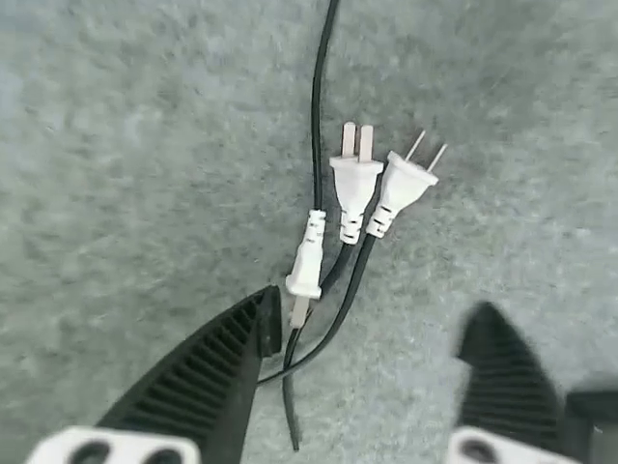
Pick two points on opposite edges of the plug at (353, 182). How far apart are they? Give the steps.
Physical size ≈ 1.9 cm
Opposite edges: (334, 176), (374, 189)
Apparent size = √((374 - 334)² + (189 - 176)²) = 42 px
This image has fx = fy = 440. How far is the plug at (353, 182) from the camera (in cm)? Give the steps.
Depth = focal length × physical size / apparent size = 440 × 1.9 / 42 = 19.9 cm
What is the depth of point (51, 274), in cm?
18.6
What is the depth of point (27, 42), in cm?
16.1
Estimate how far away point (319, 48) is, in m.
0.18
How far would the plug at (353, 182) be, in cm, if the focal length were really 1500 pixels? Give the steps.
Depth = focal length × physical size / apparent size = 1500 × 1.9 / 42 = 67.9 cm
